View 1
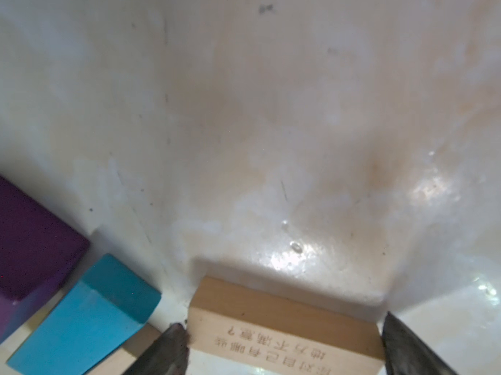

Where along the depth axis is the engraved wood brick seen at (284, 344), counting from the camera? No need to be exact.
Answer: Close to 4 inches.
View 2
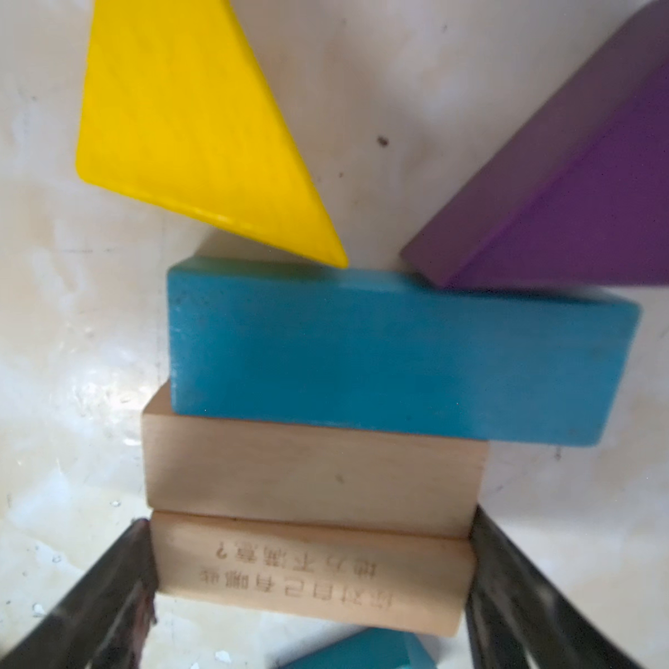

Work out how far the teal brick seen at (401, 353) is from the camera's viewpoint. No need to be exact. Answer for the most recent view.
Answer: 3 inches.
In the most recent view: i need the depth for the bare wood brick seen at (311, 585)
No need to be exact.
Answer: The depth is 3 inches.
